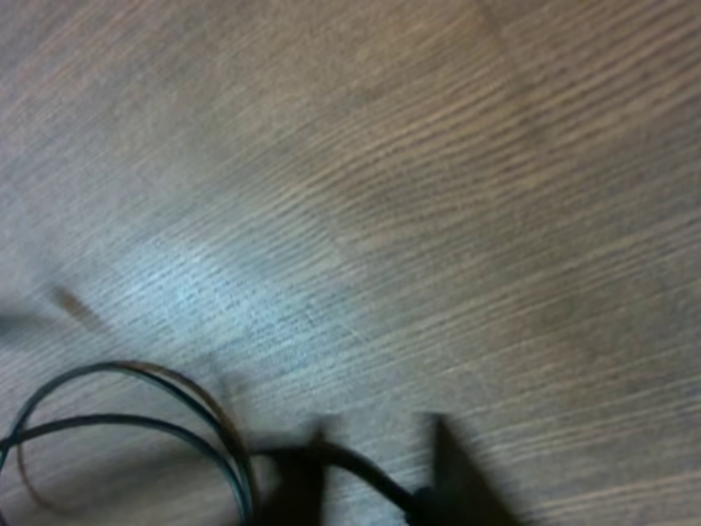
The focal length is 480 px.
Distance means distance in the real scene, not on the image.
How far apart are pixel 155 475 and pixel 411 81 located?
0.186 meters

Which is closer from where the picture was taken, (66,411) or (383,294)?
(383,294)

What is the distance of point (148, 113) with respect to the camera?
194 mm

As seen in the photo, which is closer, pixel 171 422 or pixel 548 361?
pixel 548 361

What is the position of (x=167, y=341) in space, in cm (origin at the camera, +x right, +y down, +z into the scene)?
(-7.3, 3.2, 19.7)

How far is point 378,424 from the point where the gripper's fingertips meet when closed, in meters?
0.072

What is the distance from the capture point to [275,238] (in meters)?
0.175

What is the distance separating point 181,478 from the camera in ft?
0.651

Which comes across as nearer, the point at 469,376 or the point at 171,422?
the point at 469,376

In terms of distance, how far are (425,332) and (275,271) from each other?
0.059 metres

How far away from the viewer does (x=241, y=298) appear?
18.2 cm

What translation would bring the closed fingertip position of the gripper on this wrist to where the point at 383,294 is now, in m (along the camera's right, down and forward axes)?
(0.004, -0.024, 0.066)

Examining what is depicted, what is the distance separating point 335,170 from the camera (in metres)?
0.164

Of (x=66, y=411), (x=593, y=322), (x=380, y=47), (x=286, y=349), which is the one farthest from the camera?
(x=66, y=411)

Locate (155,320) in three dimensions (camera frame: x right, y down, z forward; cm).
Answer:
(-7.9, 2.3, 19.9)

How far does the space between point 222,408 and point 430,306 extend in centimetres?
9.3

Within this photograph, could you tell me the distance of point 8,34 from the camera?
0.731 feet

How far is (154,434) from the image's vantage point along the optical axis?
0.203m

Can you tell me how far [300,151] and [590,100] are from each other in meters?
0.095

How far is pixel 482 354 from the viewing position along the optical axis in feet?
0.487

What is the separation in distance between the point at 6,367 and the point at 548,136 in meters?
0.257

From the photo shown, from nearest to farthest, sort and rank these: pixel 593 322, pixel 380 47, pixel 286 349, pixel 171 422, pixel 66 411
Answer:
1. pixel 593 322
2. pixel 380 47
3. pixel 286 349
4. pixel 171 422
5. pixel 66 411

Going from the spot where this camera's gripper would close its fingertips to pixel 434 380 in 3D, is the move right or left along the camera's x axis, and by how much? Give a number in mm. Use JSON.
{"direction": "right", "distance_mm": 21}

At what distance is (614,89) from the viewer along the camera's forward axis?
0.425ft

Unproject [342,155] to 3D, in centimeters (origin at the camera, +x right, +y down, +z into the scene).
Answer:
(-0.2, -3.7, 16.3)

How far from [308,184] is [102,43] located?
0.371 feet

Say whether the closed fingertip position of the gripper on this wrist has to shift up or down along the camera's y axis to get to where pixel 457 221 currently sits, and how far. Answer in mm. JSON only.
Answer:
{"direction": "up", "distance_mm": 48}
